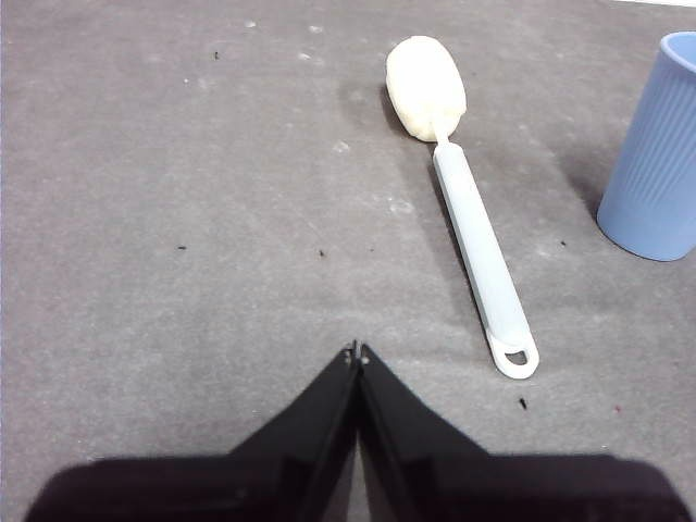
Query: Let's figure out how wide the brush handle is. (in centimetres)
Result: I'd put it at 2 cm.
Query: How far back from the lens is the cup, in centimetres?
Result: Roughly 27 cm.
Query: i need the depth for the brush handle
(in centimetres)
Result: The camera is 23 cm from the brush handle.
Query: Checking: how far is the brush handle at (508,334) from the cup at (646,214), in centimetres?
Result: Roughly 11 cm in a straight line.
